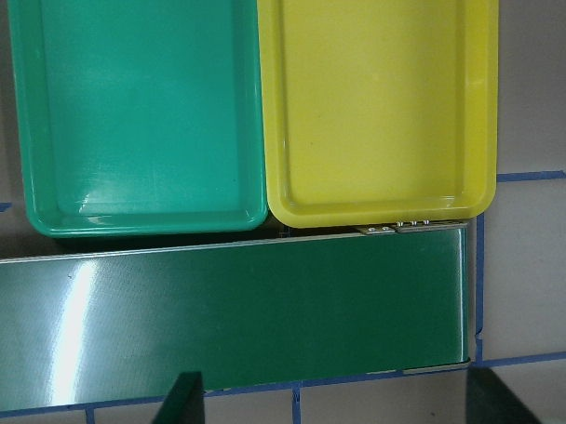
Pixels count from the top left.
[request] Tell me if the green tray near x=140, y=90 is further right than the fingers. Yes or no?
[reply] No
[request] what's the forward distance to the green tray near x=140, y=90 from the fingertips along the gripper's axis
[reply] The remaining forward travel before the fingers are even with the green tray near x=140, y=90 is 12.8 in.
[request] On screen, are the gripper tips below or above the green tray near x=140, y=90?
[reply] In the 2D image, the gripper tips are below the green tray near x=140, y=90.
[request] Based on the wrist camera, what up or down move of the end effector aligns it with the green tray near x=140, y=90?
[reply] In the gripper frame, the vertical correction needed to align with the green tray near x=140, y=90 is 6.5 in up.
